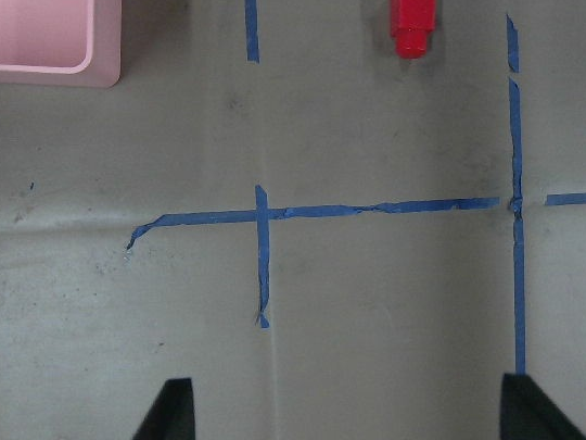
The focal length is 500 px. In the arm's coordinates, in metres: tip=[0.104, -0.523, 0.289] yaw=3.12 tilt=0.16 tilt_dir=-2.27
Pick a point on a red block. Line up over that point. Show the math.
Red block: pixel (413, 20)
Spot straight below the gripper: (289, 275)
Error right in the picture ≈ 0.106 m
Error up in the picture ≈ 0.214 m
Picture right, in the arm's axes = (cos(yaw), sin(yaw)) = (cos(3.12), sin(3.12)) = (-1.000, 0.022)
Picture up, in the arm's axes = (-sin(yaw), cos(yaw)) = (-0.022, -1.000)
Move = error right × picture right + error up × picture up = 0.106 × (-1.000, 0.022) + 0.214 × (-0.022, -1.000) = (-0.111, -0.212) m
Target = tip + move = (0.104, -0.523) + (-0.111, -0.212) = (-0.007, -0.735) m
Distance to move = √((-0.111)² + (-0.212)²) = 0.239 m
Lined up already (within 0.02 m)? 0.239 ≥ 0.02, so no
